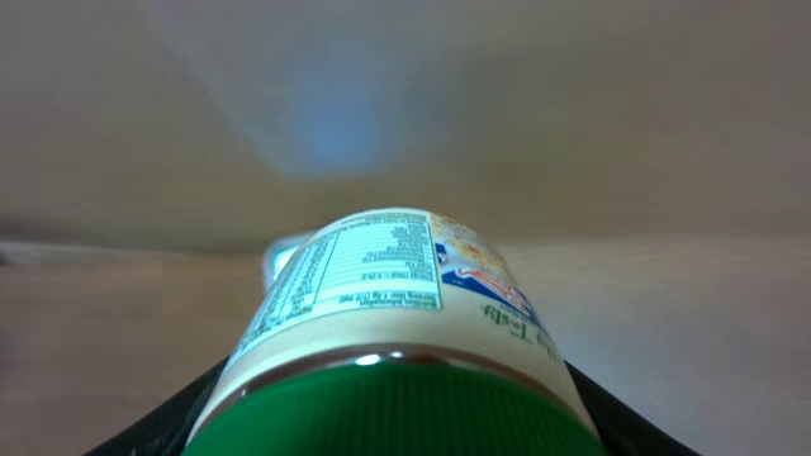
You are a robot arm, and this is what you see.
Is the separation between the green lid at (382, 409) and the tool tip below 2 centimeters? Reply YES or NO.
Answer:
NO
